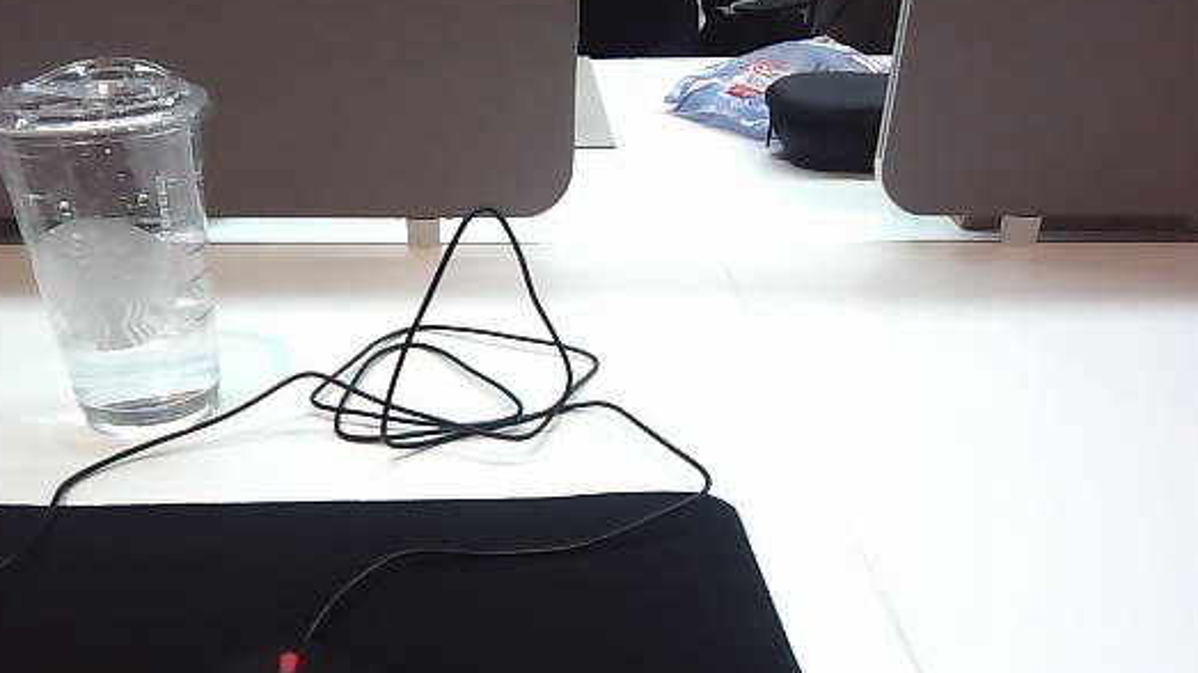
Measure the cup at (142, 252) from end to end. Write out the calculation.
True size ≈ 16.4 cm
Edge pixels: (71, 62), (204, 415)
Size in pixels = √((204 − 71)² + (415 − 62)²) = 377 px
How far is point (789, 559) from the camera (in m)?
0.392
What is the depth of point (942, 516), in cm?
41.5
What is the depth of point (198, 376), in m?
0.485
